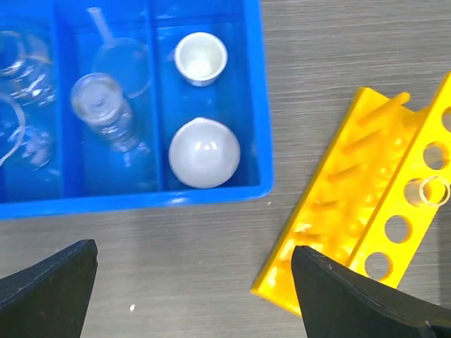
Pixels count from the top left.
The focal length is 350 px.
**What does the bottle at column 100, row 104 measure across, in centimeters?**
Best guess: 3.6 cm.

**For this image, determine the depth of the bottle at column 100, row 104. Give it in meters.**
Maybe 0.265 m.

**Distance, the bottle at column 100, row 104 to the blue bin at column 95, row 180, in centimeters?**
Just about 10.3 cm.

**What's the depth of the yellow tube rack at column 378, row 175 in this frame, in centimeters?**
Depth: 32.1 cm.

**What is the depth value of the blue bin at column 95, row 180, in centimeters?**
Looks like 35.0 cm.

